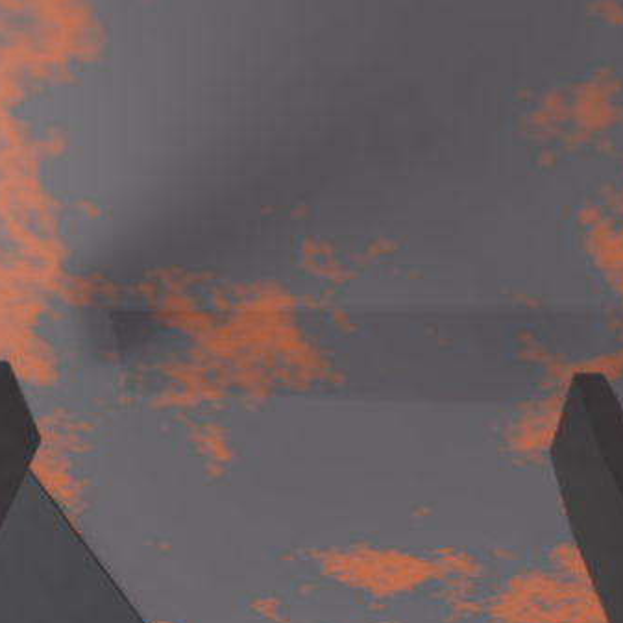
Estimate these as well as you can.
Input: What's the depth to the spot at (24, 24)?
(1) 13.9 centimeters
(2) 21.2 centimeters
(3) 9.1 centimeters
(4) 32.4 centimeters
Output: (3)
Input: quick check: the spot at (363, 228) or the spot at (239, 461) closer to cam?
(1) the spot at (363, 228)
(2) the spot at (239, 461)
Output: (1)
Input: What's the distance to the spot at (178, 150) from the camera position?
(1) 10.2 centimeters
(2) 3.2 centimeters
(3) 5.7 centimeters
Output: (1)
Input: how far the spot at (363, 228) from the spot at (100, 180)
(1) 4.2 centimeters
(2) 2.5 centimeters
Output: (1)
